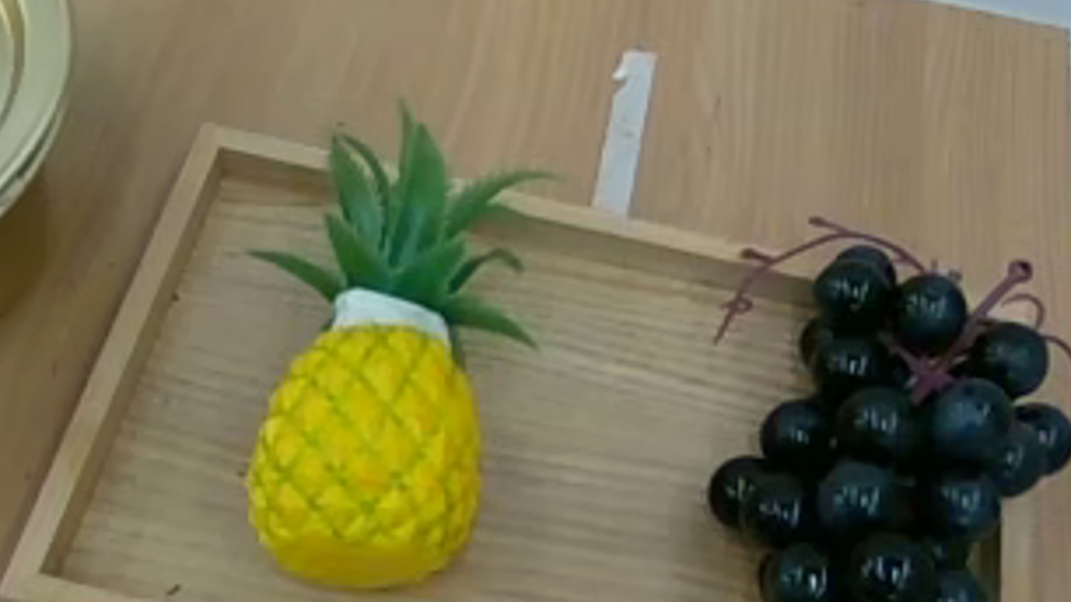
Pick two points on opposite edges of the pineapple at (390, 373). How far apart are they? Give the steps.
True size: about 12.9 cm
Edges: (377, 585), (407, 113)
Apparent size = sqrt((407 - 377)^2 + (585 - 113)^2) = 473 px
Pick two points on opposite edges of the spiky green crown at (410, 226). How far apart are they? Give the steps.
True size: about 4.5 cm
Edges: (394, 294), (433, 137)
Apparent size = sqrt((433 - 394)^2 + (294 - 137)^2) = 162 px
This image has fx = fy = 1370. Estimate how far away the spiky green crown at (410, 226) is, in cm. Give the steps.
Distance from the camera = focal length * true size / apparent size = 1370 * 4.5 / 162 = 38.1 cm
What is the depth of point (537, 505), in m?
0.383
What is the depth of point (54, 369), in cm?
40.3
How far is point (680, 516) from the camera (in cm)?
38.5
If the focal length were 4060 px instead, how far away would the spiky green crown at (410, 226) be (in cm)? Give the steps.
Distance from the camera = focal length * true size / apparent size = 4060 * 4.5 / 162 = 112.8 cm
